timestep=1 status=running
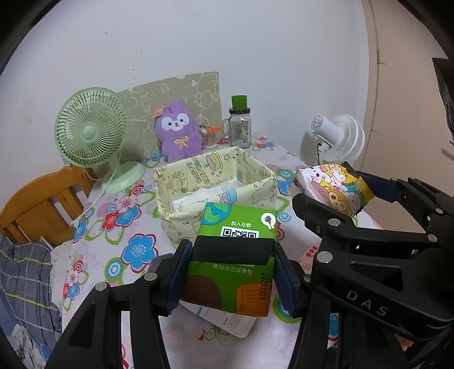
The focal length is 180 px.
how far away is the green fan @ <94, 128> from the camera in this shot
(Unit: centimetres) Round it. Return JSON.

{"estimate_cm": 30}

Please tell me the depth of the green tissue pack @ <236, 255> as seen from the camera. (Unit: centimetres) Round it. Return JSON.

{"estimate_cm": 10}

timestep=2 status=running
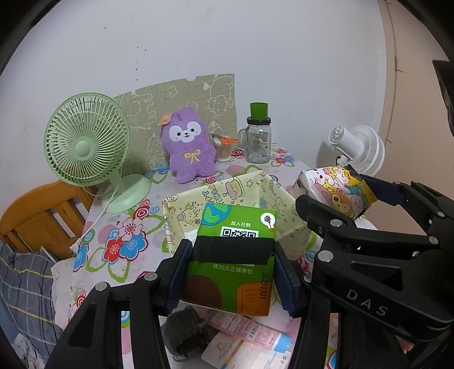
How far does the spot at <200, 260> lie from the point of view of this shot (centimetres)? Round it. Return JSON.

{"estimate_cm": 10}

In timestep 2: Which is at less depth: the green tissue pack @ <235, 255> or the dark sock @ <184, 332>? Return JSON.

{"estimate": "green tissue pack"}

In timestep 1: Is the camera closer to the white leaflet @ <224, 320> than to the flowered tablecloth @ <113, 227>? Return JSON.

{"estimate": true}

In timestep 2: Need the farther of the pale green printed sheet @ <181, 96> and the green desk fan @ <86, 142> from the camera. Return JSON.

{"estimate": "pale green printed sheet"}

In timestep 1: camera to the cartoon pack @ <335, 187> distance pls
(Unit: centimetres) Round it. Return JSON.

{"estimate_cm": 12}

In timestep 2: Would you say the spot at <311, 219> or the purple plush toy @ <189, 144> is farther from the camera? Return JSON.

{"estimate": "purple plush toy @ <189, 144>"}

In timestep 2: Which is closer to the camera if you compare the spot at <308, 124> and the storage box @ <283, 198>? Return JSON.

{"estimate": "storage box @ <283, 198>"}

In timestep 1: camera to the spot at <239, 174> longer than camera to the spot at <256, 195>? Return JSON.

{"estimate": true}

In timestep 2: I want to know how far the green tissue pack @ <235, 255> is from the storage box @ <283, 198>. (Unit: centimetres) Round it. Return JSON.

{"estimate_cm": 20}

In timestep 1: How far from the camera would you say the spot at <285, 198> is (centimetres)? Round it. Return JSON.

{"estimate_cm": 39}

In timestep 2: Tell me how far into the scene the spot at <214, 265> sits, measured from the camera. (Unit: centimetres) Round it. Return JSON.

{"estimate_cm": 9}

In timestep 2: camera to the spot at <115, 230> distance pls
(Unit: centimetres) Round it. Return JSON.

{"estimate_cm": 36}

